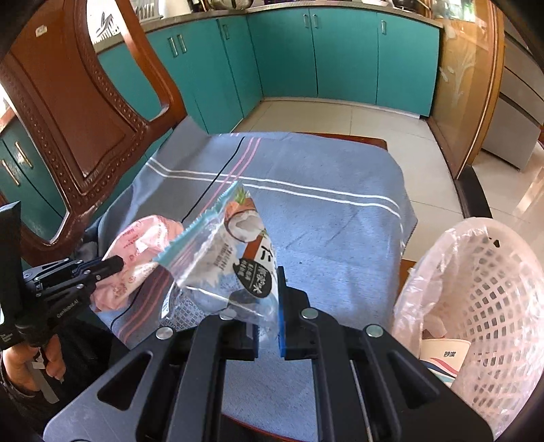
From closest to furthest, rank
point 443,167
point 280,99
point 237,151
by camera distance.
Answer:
1. point 237,151
2. point 443,167
3. point 280,99

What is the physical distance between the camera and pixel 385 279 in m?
0.173

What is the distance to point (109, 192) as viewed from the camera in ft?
0.861

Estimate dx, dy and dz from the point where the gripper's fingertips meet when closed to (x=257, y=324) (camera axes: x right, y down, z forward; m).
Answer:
(-0.006, 0.005, -0.052)

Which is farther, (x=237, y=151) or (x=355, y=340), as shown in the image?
(x=237, y=151)

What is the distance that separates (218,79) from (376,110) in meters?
1.081

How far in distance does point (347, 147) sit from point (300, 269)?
205mm

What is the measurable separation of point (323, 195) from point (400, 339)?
18.7 centimetres

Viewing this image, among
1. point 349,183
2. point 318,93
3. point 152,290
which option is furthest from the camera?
point 318,93

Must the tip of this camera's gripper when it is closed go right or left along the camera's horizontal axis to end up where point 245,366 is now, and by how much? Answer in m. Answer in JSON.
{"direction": "left", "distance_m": 0.022}

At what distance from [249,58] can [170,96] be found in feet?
3.734

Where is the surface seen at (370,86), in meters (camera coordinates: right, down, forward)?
(0.685, -0.914, 1.090)

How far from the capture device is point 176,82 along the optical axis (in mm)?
670

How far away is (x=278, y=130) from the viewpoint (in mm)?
1175

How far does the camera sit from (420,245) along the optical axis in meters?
0.632

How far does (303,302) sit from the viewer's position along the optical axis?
89mm

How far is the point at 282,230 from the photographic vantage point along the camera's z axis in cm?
23.5

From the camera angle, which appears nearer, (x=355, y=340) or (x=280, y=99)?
(x=355, y=340)

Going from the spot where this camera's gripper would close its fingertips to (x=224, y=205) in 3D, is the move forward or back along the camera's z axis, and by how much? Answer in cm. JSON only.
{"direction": "back", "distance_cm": 3.7}

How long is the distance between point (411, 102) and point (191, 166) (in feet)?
4.953

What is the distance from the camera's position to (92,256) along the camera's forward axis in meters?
0.231

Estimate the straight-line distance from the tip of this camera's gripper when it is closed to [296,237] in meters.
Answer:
0.102

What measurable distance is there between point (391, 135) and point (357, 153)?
1.041 meters

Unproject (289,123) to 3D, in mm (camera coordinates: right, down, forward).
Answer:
(122, -603, 1206)

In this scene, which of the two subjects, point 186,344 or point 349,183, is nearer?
point 186,344

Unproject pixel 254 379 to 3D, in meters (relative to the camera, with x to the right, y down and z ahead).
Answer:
(-0.013, 0.138, 0.143)

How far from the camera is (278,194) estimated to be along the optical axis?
26.8cm
